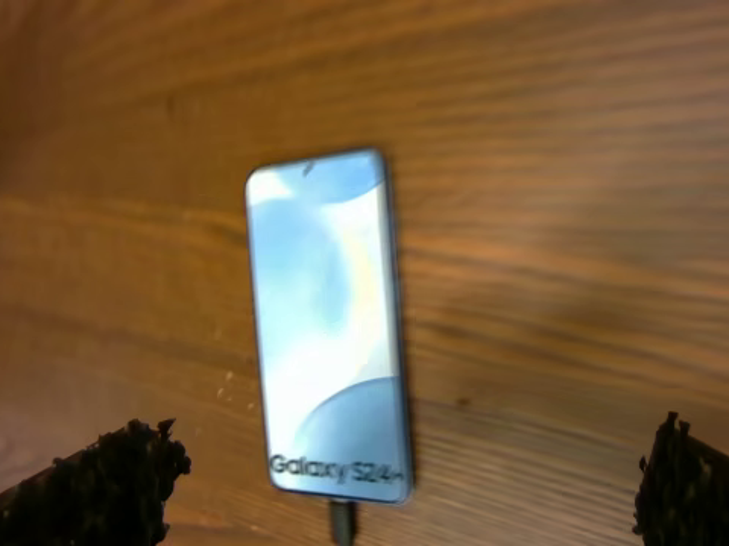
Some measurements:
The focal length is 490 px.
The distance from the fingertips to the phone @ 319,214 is 0.151 meters.
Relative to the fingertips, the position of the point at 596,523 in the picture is lower.
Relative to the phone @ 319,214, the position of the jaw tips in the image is lower.
